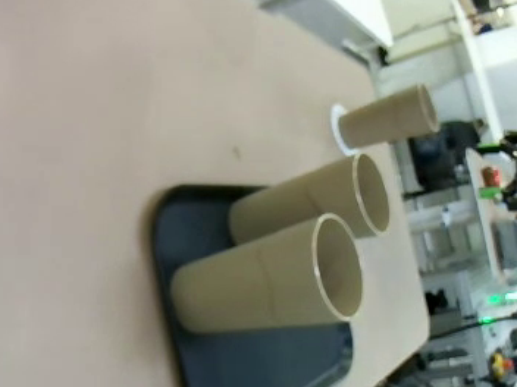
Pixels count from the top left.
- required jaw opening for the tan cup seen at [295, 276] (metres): 0.071
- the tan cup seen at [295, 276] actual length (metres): 0.167
